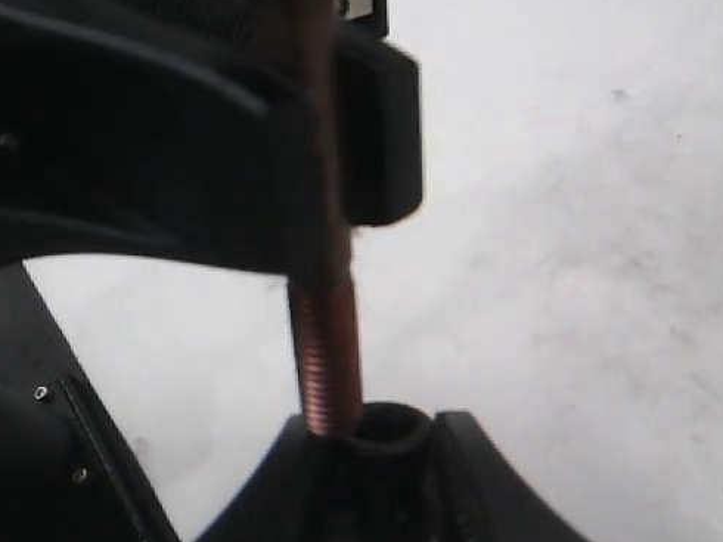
[INFO] sensor-to-spot at pixel (350, 522) distance (centimeters): 11.1
[INFO] sensor-to-spot at pixel (582, 263) distance (centimeters): 35.9
[INFO] sensor-to-spot at pixel (31, 335) distance (centimeters): 49.2
[INFO] sensor-to-spot at pixel (303, 309) distance (centimeters): 9.8
